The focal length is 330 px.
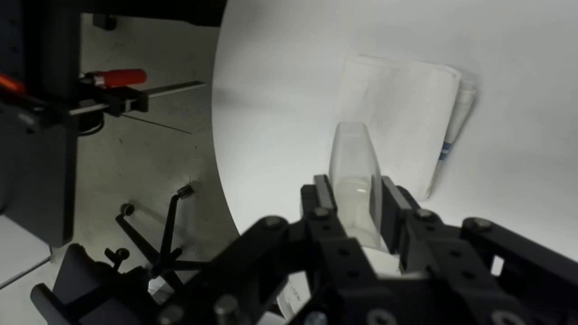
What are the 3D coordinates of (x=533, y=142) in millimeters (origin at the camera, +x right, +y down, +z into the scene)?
(291, -25, 398)

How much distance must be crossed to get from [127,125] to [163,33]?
50.9 cm

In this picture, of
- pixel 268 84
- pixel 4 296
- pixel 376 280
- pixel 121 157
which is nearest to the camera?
pixel 376 280

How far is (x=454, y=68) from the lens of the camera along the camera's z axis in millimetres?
400

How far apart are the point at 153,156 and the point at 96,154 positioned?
389 millimetres

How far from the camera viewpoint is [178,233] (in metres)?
1.775

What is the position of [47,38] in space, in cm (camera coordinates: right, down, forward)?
(-23.1, -12.0, 31.6)

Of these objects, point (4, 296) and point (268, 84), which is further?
point (4, 296)

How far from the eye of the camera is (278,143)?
514mm

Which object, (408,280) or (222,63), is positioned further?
(222,63)

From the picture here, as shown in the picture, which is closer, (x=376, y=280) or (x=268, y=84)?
(x=376, y=280)

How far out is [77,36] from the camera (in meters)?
0.315

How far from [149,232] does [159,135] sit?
60.1 cm

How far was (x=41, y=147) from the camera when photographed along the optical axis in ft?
1.226

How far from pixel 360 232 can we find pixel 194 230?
168.2 cm

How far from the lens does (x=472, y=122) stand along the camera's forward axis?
0.412 metres

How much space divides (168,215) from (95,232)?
0.736m

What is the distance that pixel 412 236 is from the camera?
0.401ft

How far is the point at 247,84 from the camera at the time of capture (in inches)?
19.67

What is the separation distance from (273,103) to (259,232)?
15.68 inches

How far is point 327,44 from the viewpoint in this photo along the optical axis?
440 millimetres

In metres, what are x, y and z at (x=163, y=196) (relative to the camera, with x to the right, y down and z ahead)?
(-0.661, 0.167, 1.720)

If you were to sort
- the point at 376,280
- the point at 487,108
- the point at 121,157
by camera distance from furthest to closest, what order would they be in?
the point at 121,157
the point at 487,108
the point at 376,280
